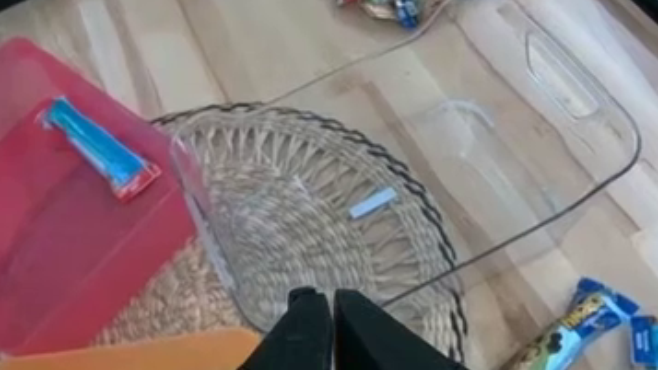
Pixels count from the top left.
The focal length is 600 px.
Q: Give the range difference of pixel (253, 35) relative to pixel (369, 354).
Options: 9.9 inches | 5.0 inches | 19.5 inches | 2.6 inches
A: 19.5 inches
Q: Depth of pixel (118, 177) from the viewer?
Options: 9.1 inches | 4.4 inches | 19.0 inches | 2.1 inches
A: 19.0 inches
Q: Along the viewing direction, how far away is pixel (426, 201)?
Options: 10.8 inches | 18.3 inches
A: 18.3 inches
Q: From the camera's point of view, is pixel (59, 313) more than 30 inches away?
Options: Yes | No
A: No
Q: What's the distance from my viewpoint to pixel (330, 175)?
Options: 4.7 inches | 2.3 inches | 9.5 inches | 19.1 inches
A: 19.1 inches
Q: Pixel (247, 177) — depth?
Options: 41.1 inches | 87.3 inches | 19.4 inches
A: 19.4 inches
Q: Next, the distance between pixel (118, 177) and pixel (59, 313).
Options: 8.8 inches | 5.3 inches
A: 5.3 inches
